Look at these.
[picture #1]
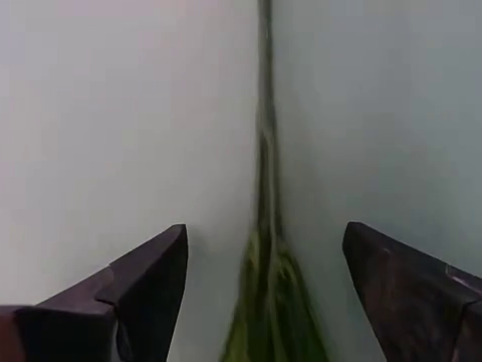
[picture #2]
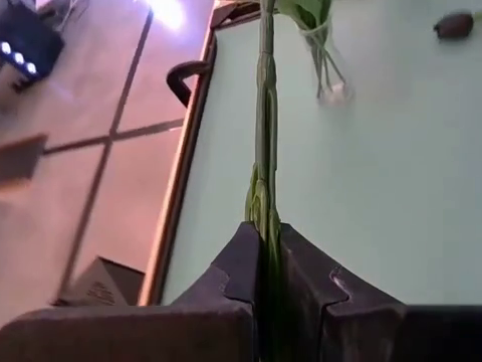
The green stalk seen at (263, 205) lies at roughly 4.2 inches from the camera.
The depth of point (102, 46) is 109.0 inches.
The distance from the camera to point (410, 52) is 19.2 inches.
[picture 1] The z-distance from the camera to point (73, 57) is 5.0 inches.
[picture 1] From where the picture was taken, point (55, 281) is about 4.5 inches away.
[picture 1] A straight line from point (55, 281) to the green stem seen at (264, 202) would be 3.1 inches long.
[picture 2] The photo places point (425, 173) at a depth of 15.8 inches.
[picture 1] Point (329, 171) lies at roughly 4.4 inches from the camera.
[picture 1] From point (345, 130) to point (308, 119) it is 0.5 inches.
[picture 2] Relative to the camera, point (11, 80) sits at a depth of 123.3 inches.
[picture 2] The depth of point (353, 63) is 20.6 inches.
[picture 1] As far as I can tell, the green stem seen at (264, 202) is 4.4 inches from the camera.
